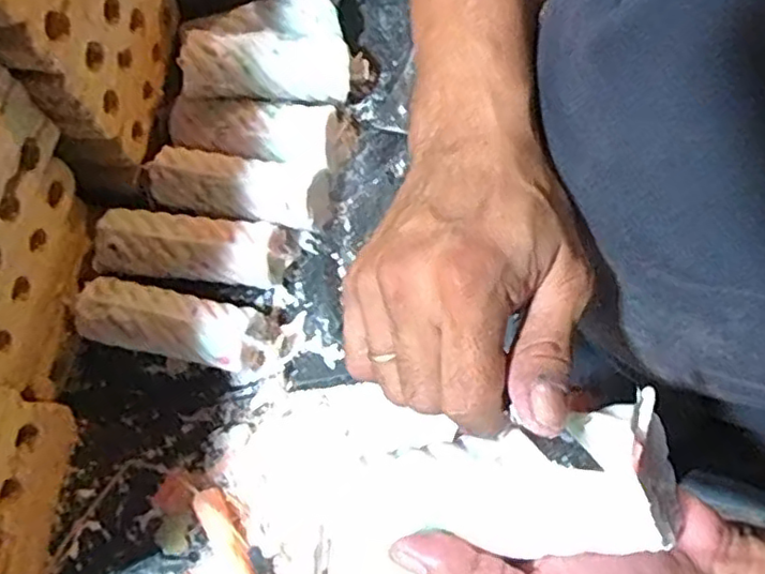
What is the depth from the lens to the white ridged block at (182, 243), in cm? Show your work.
Edge pixels: (94, 238), (294, 258)
Physical span across the line of sight ~ 16.5 cm
Span in the image = sqrt((294 - 94)**2 + (258 - 238)**2) = 201 px
Focal length ~ 680 px
Depth = focal length * physical span / span in the image = 680 * 16.5 / 201 = 55.8 cm
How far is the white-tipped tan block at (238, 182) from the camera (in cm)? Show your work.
Edge pixels: (146, 174), (332, 203)
Physical span across the line of sight ~ 15.7 cm
Span in the image = sqrt((332 - 146)**2 + (203 - 174)**2) = 188 px
Depth = focal length * physical span / span in the image = 680 * 15.7 / 188 = 56.8 cm
